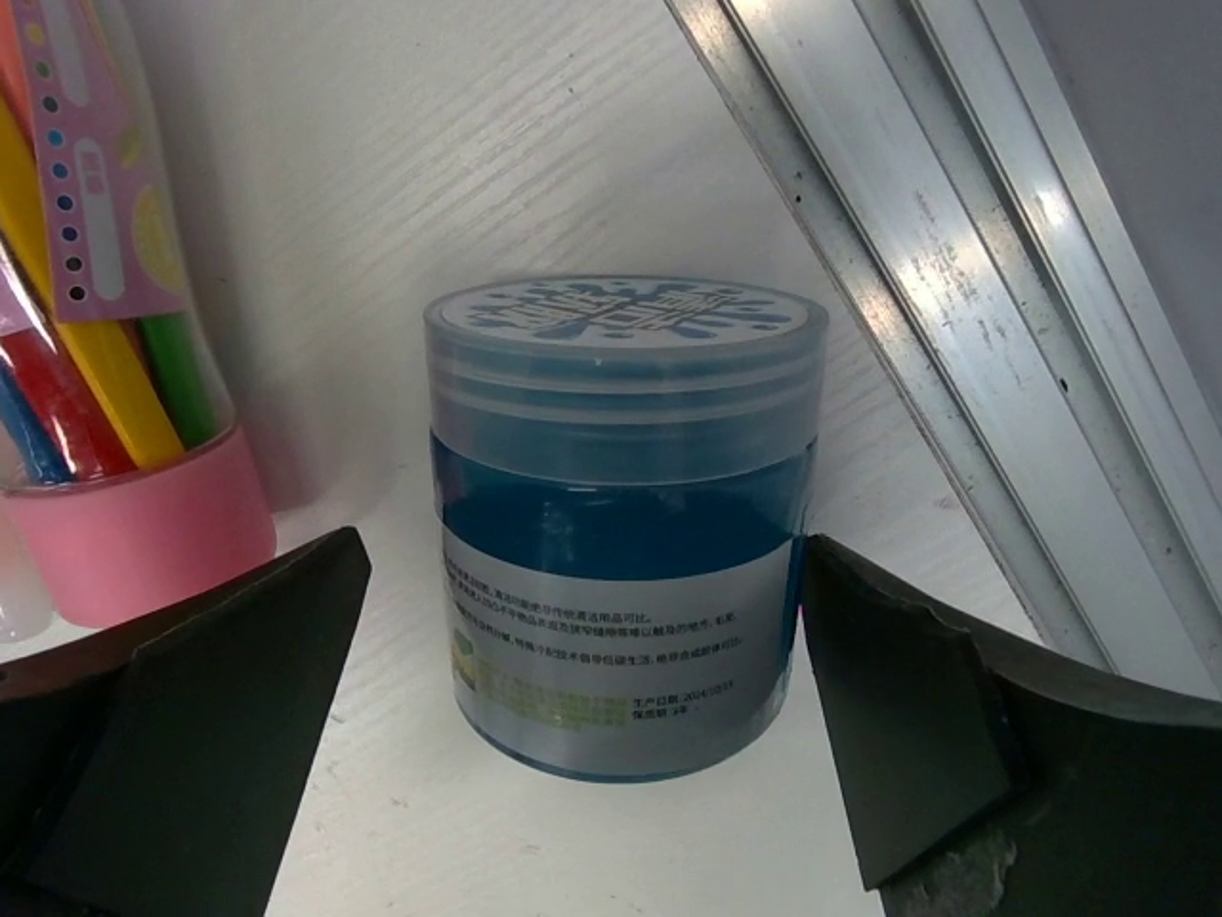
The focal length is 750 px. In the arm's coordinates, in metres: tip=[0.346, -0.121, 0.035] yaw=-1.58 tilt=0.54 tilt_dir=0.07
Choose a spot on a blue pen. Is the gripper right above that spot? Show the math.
Blue pen: at (44, 463)
Going straight down, the gripper lands at: (579, 552)
Error right in the picture ≈ -0.090 m
Error up in the picture ≈ 0.023 m
Picture right, in the arm's axes = (cos(yaw), sin(yaw)) = (cos(-1.58), sin(-1.58)) = (-0.009, -1.000)
Picture up, in the arm's axes = (-sin(yaw), cos(yaw)) = (1.000, -0.009)
Move = error right * picture right + error up * picture up = -0.090 * (-0.009, -1.000) + 0.023 * (1.000, -0.009) = (0.024, 0.090) m
Target = tip + move = (0.346, -0.121) + (0.024, 0.090) = (0.370, -0.031) m
Distance to move = sqrt(0.024^2 + 0.090^2) = 0.093 m
Lined up (within 0.02 m)? 0.093 >= 0.02, so no
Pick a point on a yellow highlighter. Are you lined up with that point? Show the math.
Yellow highlighter: at (100, 344)
Going straight down, the gripper lands at: (579, 552)
Error right in the picture ≈ -0.078 m
Error up in the picture ≈ 0.043 m
Picture right, in the arm's axes = (cos(yaw), sin(yaw)) = (cos(-1.58), sin(-1.58)) = (-0.009, -1.000)
Picture up, in the arm's axes = (-sin(yaw), cos(yaw)) = (1.000, -0.009)
Move = error right * picture right + error up * picture up = -0.078 * (-0.009, -1.000) + 0.043 * (1.000, -0.009) = (0.044, 0.078) m
Target = tip + move = (0.346, -0.121) + (0.044, 0.078) = (0.390, -0.043) m
Distance to move = sqrt(0.044^2 + 0.078^2) = 0.090 m
Lined up (within 0.02 m)? 0.090 >= 0.02, so no
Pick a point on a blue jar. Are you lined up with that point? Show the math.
Blue jar: at (625, 421)
Going straight down, the gripper lands at: (579, 552)
Error right in the picture ≈ 0.010 m
Error up in the picture ≈ 0.039 m
Picture right, in the arm's axes = (cos(yaw), sin(yaw)) = (cos(-1.58), sin(-1.58)) = (-0.009, -1.000)
Picture up, in the arm's axes = (-sin(yaw), cos(yaw)) = (1.000, -0.009)
Move = error right * picture right + error up * picture up = 0.010 * (-0.009, -1.000) + 0.039 * (1.000, -0.009) = (0.039, -0.010) m
Target = tip + move = (0.346, -0.121) + (0.039, -0.010) = (0.385, -0.131) m
Distance to move = sqrt(0.039^2 + (-0.010)^2) = 0.040 m
Lined up (within 0.02 m)? 0.040 >= 0.02, so no
